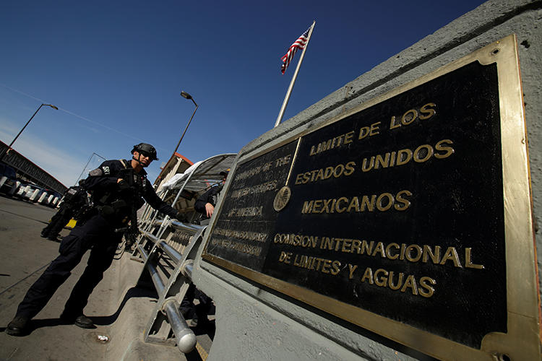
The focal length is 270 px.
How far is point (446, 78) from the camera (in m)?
0.97
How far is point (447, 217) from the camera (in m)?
0.83
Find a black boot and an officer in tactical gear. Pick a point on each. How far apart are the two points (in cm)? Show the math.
Black boot: at (78, 320), depth ≈ 188.1 cm
Officer in tactical gear: at (94, 237), depth ≈ 200.7 cm
Offset across the image ≈ 56.1 cm
Depth offset = 200.7 - 188.1 = 12.6 cm
Straight-line distance = √(offset across the image² + depth offset²) = √(56.1² + 12.6²) = 57.5 cm
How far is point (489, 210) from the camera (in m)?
0.79
